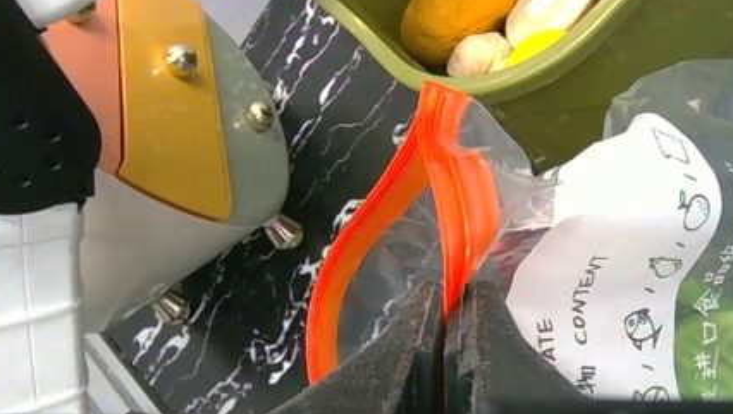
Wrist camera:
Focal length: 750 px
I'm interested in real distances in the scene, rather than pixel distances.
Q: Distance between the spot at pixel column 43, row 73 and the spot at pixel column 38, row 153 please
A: about 1.4in
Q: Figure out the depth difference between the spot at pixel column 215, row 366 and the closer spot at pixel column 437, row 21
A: about 4.7in
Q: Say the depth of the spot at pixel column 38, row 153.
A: about 13.1in
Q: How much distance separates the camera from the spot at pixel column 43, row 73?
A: about 12.5in
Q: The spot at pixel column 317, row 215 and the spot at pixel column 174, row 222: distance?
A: about 5.2in
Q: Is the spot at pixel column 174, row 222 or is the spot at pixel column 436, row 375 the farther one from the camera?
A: the spot at pixel column 174, row 222
